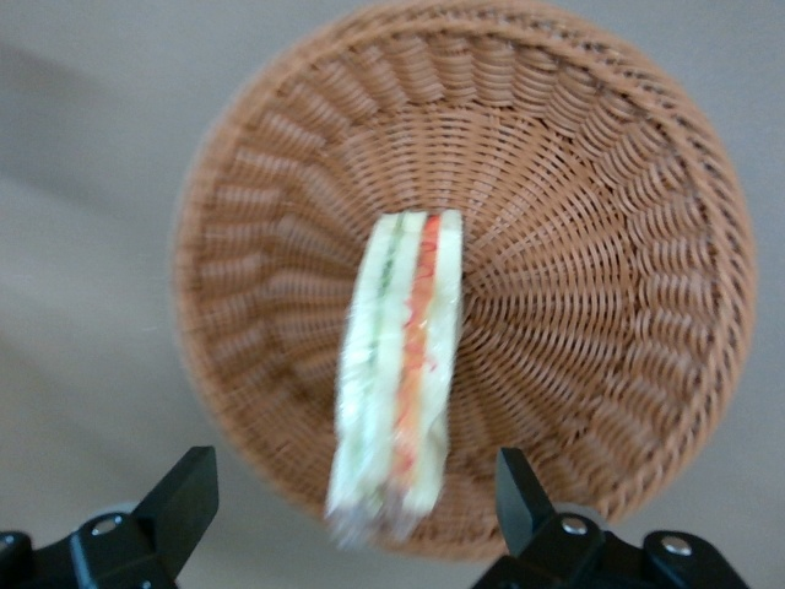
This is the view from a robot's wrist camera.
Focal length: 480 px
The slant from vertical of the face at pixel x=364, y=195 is 84 degrees.
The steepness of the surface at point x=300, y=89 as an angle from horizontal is 60 degrees.
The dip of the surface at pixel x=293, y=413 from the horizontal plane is 58 degrees.
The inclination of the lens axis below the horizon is 74 degrees.
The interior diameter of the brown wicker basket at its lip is 27.1 centimetres.
